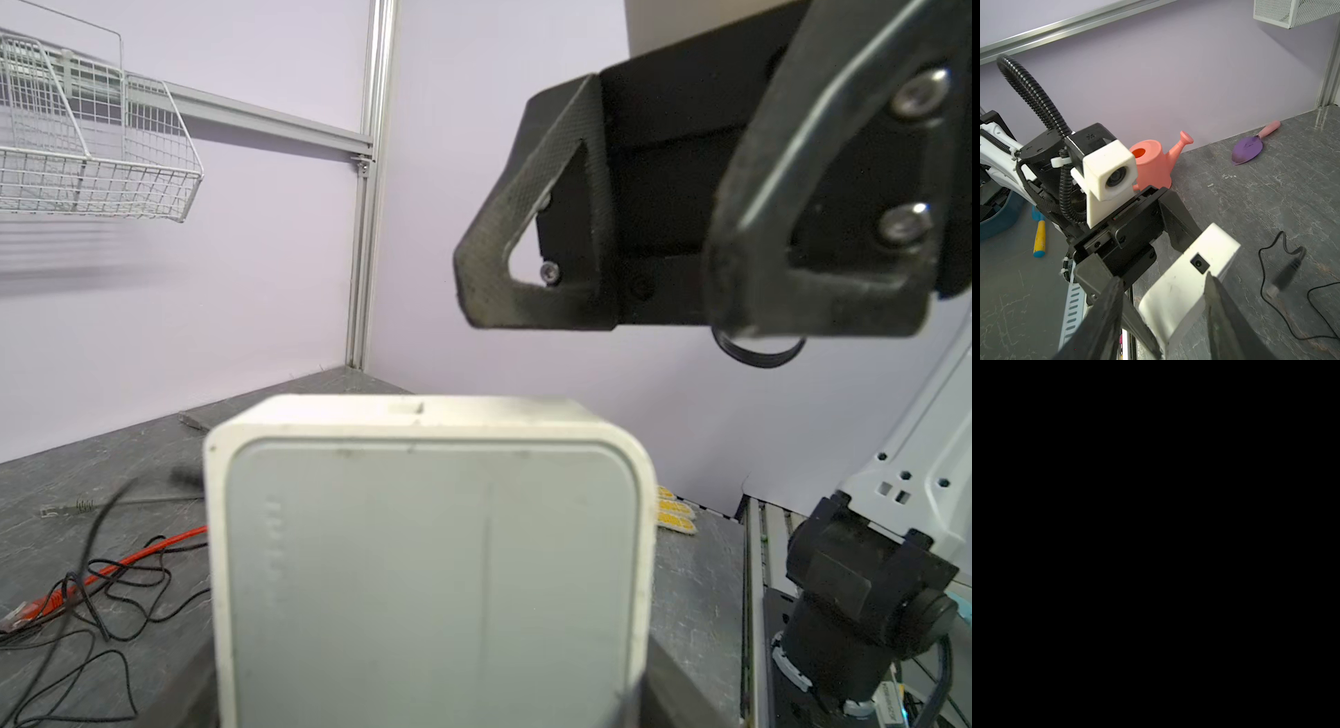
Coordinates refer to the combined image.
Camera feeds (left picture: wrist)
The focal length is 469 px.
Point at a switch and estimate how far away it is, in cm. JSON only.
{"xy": [429, 583], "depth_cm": 7.2}
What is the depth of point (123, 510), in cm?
47.2
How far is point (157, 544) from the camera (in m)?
0.426
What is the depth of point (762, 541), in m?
0.576
